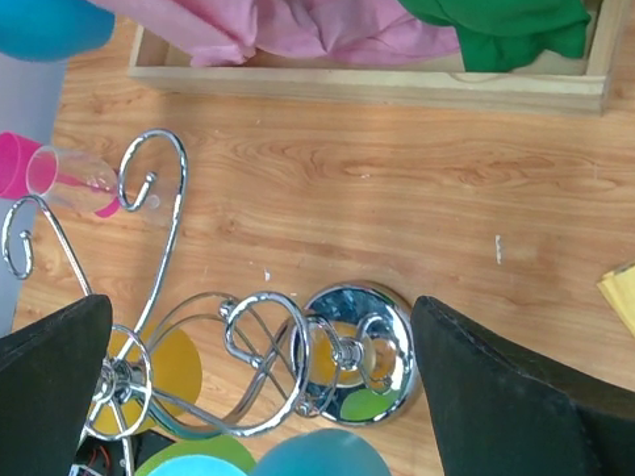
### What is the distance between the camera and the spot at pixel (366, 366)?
Estimated at 50.3 cm.

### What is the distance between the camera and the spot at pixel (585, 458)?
Estimated at 6.9 cm.

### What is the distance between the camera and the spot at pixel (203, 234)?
Estimated at 65.0 cm.

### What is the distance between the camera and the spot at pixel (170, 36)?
Estimated at 37.0 cm.

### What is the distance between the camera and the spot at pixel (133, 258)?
Estimated at 70.3 cm.

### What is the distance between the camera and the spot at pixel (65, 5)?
Estimated at 38.1 cm.

